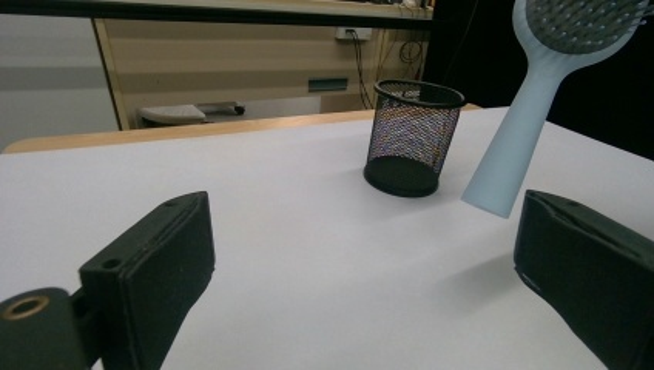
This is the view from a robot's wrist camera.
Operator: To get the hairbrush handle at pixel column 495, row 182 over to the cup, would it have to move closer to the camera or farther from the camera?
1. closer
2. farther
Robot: 2
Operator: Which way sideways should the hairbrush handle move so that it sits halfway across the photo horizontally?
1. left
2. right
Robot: 1
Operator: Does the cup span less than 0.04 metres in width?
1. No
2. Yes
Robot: 1
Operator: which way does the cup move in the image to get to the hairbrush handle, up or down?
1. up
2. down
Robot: 2
